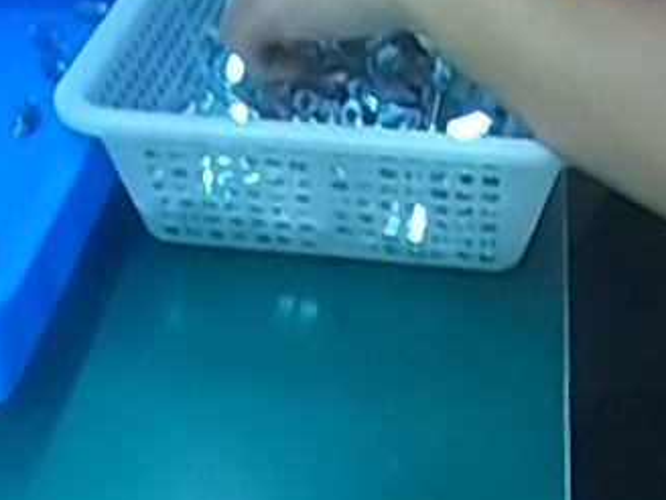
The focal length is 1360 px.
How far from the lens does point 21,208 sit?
0.627 metres

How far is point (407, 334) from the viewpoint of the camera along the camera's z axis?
0.571 m

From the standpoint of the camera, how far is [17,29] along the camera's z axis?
781mm

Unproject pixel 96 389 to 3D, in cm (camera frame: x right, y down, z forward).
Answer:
(-9.8, 5.8, 56.3)

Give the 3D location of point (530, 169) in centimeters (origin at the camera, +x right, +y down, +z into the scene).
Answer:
(7.9, -3.2, 54.1)

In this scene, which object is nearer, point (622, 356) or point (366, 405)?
point (366, 405)

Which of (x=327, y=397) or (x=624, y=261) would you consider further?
(x=624, y=261)

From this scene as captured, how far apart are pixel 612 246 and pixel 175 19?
9.59 inches

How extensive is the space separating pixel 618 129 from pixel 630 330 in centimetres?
17.3

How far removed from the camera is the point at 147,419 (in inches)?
21.55

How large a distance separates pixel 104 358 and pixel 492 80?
0.199 metres

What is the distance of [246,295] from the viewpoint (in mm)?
609

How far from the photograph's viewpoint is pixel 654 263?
0.606 m

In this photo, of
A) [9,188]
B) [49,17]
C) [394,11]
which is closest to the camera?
[394,11]

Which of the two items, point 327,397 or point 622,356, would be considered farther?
point 622,356

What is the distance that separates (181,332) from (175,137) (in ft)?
0.275

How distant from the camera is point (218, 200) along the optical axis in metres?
0.600

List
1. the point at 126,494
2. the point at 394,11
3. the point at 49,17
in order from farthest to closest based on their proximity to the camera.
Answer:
the point at 49,17 > the point at 394,11 > the point at 126,494

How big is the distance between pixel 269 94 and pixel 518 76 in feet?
0.549

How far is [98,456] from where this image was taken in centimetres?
53.4

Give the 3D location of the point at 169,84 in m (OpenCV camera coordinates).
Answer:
(-0.080, -0.081, 0.665)

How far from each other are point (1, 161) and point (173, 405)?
0.192m

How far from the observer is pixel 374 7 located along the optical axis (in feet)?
1.887
